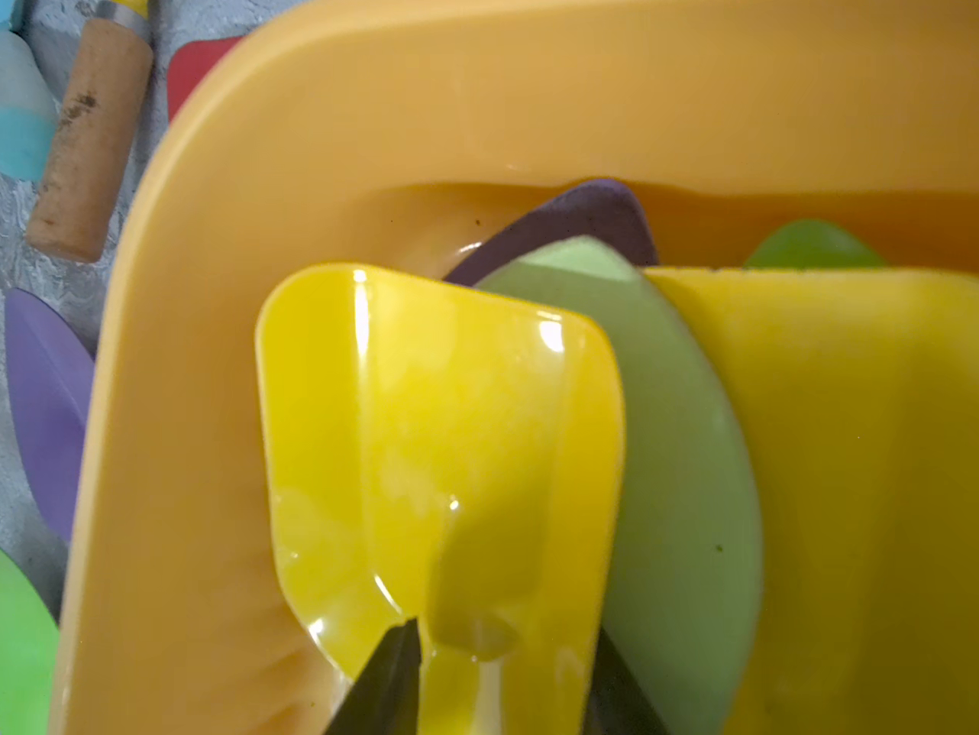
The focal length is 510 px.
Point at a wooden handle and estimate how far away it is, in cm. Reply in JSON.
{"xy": [108, 75], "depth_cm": 18.3}
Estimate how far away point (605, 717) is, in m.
0.071
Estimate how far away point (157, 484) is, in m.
0.098
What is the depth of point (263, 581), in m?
0.118
